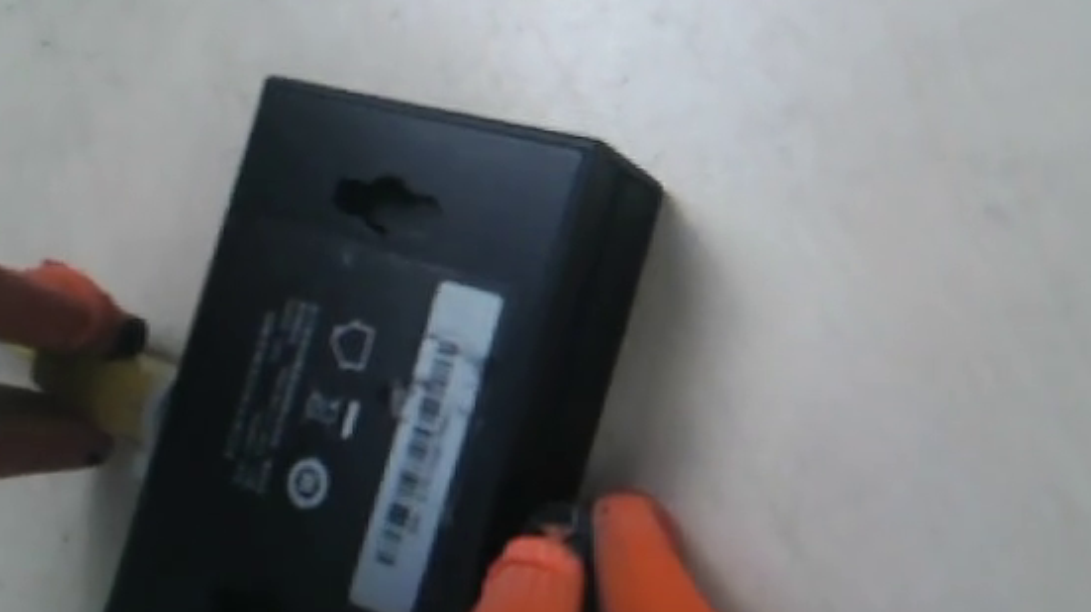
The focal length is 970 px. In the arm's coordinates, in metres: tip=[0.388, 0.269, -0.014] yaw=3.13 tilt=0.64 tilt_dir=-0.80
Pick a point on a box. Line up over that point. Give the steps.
Box: pixel (383, 434)
Going straight down, the gripper lands at: (616, 563)
Gap right in the picture ≈ -0.017 m
Gap up in the picture ≈ 0.017 m
Picture right, in the arm's axes = (cos(yaw), sin(yaw)) = (cos(3.13), sin(3.13)) = (-1.000, 0.012)
Picture up, in the arm's axes = (-sin(yaw), cos(yaw)) = (-0.012, -1.000)
Move = gap right · picture right + gap up · picture up = -0.017 · (-1.000, 0.012) + 0.017 · (-0.012, -1.000) = (0.017, -0.017) m
Goal = tip + move = (0.388, 0.269) + (0.017, -0.017) = (0.405, 0.252) m
Length of the move = √(0.017² + (-0.017)²) = 0.024 m
Lined up to begin with (within 0.02 m)? 0.024 ≥ 0.02, so no
